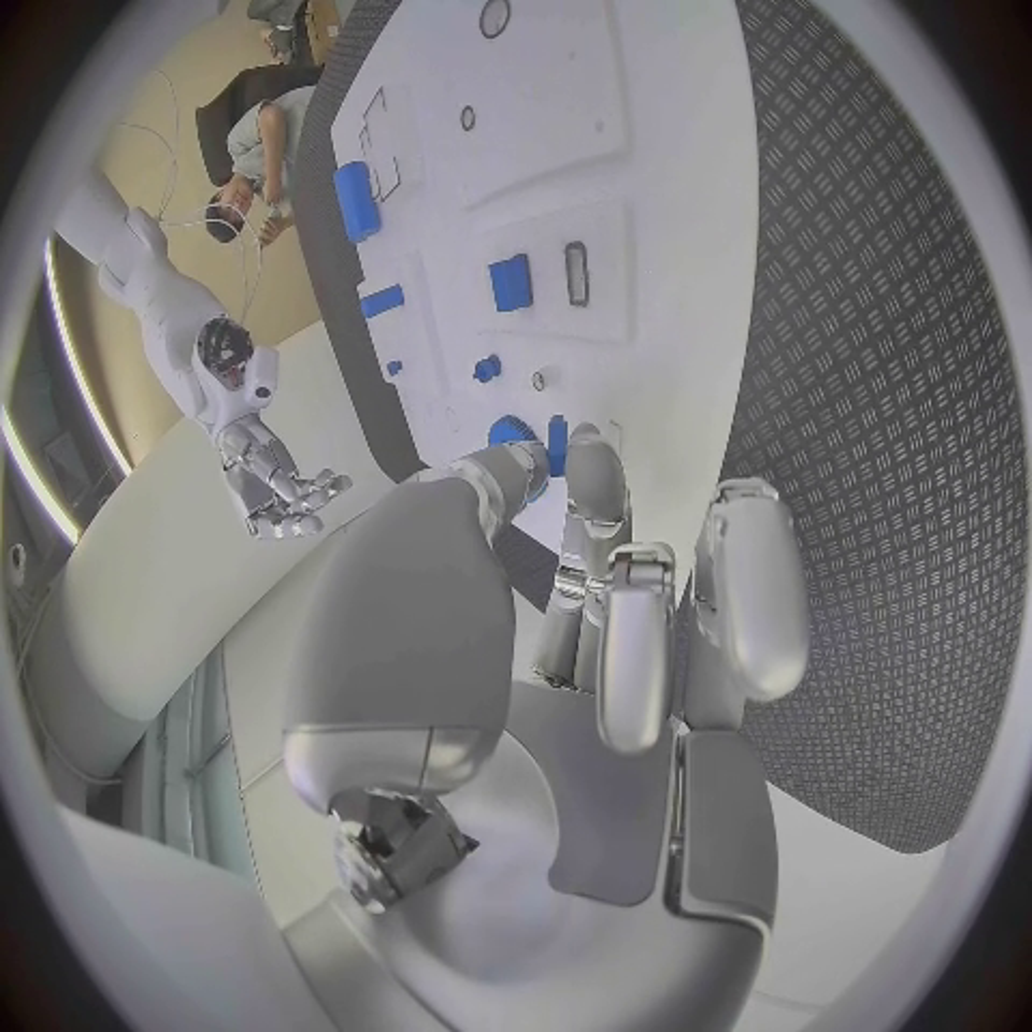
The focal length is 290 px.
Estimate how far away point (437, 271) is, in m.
0.186
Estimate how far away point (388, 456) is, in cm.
58.0
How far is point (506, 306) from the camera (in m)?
0.133
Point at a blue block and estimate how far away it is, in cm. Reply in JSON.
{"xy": [510, 280], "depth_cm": 12.6}
